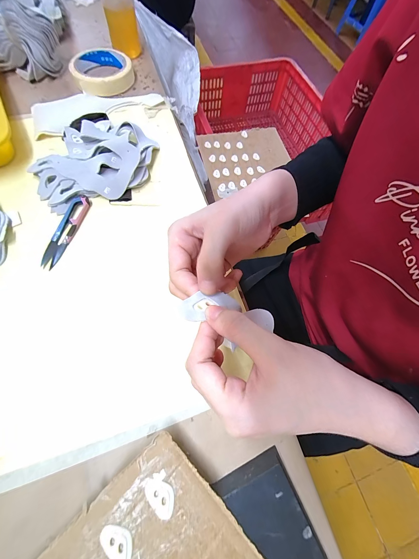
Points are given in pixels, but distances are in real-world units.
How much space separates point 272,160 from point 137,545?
2.364 ft

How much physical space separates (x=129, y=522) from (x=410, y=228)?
12.56 inches

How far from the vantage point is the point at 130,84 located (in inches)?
15.36

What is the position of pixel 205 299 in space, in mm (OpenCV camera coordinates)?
(-3, 15, 174)

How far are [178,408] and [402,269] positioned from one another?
245mm

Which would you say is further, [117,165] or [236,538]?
[117,165]

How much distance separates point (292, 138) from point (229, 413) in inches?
41.59

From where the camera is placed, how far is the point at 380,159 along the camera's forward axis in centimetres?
20.5

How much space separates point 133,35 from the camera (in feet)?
1.408

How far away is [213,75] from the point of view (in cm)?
82.0

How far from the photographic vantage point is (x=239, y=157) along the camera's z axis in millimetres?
636

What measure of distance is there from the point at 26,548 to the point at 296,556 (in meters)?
0.200

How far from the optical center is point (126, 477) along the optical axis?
0.175 meters

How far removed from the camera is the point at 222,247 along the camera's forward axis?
16.6 cm

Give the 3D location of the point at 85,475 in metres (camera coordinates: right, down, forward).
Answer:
(-0.103, 0.163, 0.194)

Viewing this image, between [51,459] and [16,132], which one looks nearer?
[51,459]

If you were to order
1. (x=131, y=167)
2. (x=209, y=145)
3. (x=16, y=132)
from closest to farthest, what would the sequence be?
(x=131, y=167)
(x=16, y=132)
(x=209, y=145)

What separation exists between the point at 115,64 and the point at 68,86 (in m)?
0.095

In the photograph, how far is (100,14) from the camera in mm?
483

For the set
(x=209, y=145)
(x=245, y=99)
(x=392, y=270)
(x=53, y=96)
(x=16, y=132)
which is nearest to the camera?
(x=392, y=270)

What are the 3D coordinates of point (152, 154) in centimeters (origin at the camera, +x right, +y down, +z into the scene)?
(-8.0, -17.7, 32.9)

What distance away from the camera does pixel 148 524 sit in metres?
0.165

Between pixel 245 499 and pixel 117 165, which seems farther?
pixel 117 165
